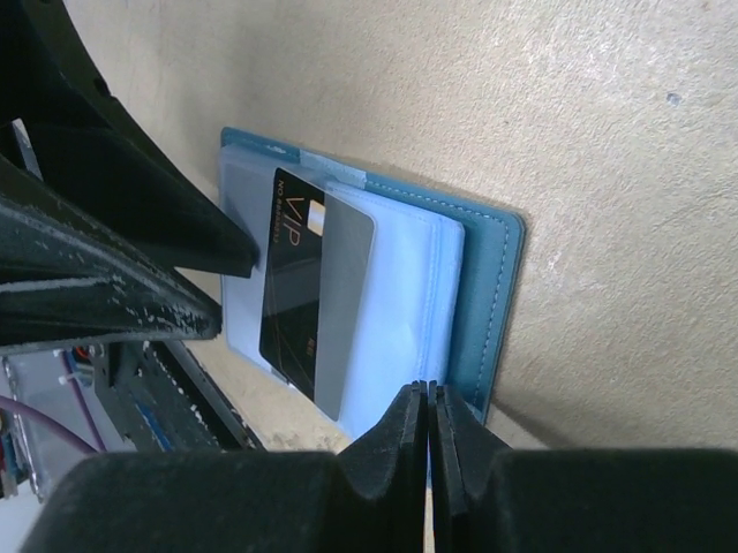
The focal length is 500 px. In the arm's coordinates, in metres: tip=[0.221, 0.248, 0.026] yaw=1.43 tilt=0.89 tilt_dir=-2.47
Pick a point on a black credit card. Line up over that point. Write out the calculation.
Black credit card: pixel (296, 289)
Where the gripper would land: (468, 386)
Error right in the picture ≈ -0.072 m
Error up in the picture ≈ 0.025 m
Picture right, in the arm's axes = (cos(yaw), sin(yaw)) = (cos(1.43), sin(1.43)) = (0.140, 0.990)
Picture up, in the arm's axes = (-sin(yaw), cos(yaw)) = (-0.990, 0.140)
Move = error right · picture right + error up · picture up = -0.072 · (0.140, 0.990) + 0.025 · (-0.990, 0.140) = (-0.035, -0.068) m
New position = tip + move = (0.221, 0.248) + (-0.035, -0.068) = (0.186, 0.180) m
Distance to move = √((-0.035)² + (-0.068)²) = 0.076 m
Lined up before moving (within 0.02 m)? 0.076 ≥ 0.02, so no
